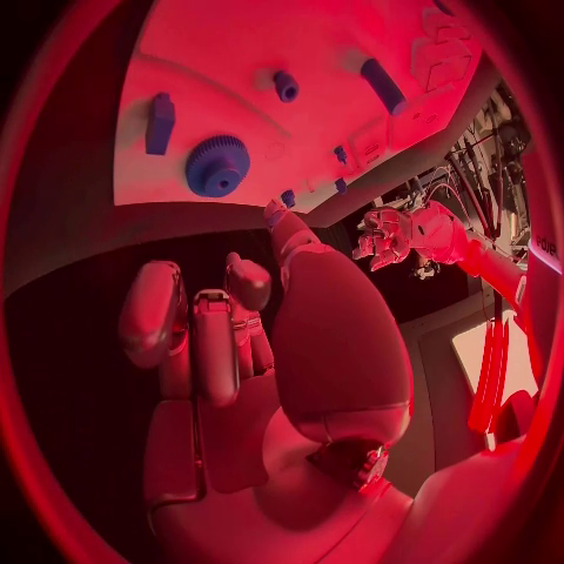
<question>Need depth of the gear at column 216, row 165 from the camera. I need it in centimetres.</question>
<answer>10.9 centimetres.</answer>
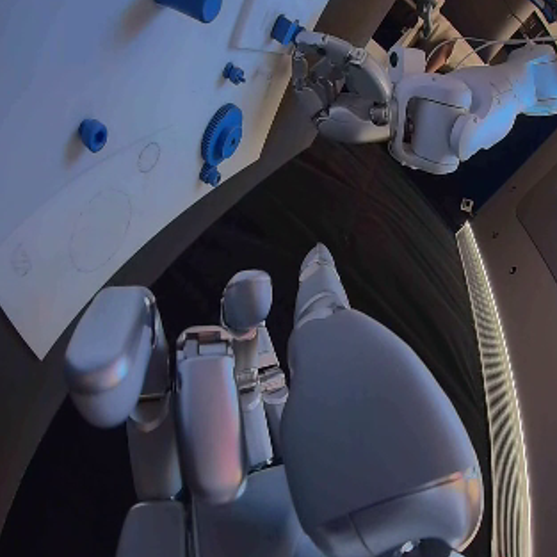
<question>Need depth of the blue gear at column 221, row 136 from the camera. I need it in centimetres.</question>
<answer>24.7 centimetres.</answer>
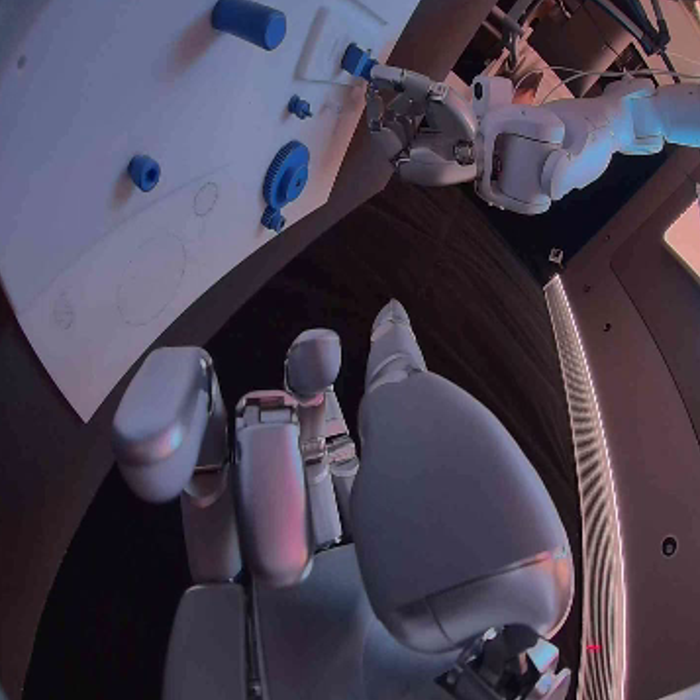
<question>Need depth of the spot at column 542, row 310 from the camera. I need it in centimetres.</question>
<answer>203.9 centimetres.</answer>
